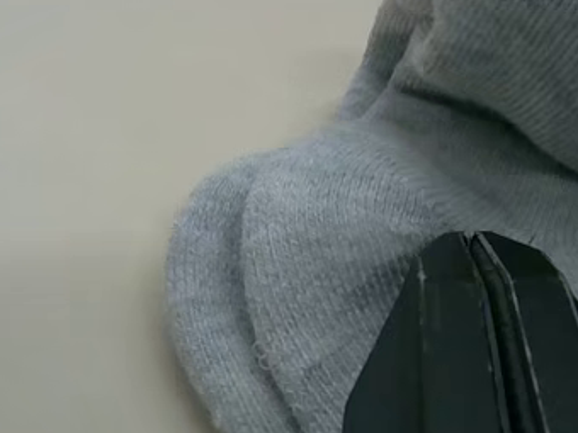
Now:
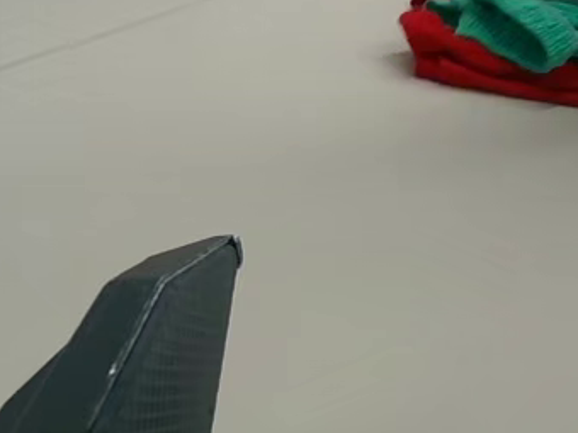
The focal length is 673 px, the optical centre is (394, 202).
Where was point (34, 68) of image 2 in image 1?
out of view
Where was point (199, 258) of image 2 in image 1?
on the gripper
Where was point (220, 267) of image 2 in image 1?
on the gripper
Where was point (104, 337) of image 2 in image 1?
on the gripper
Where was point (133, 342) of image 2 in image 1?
on the gripper
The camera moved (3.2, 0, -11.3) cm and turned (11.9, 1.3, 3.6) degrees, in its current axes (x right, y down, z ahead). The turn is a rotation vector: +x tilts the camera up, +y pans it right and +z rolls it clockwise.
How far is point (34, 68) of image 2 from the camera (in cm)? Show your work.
In image 1: out of view, so can't triangulate
Depth ≈ 35.8 cm
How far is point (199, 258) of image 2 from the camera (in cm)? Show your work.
In image 1: it moves with the camera, so can't triangulate
Depth ≈ 8.5 cm
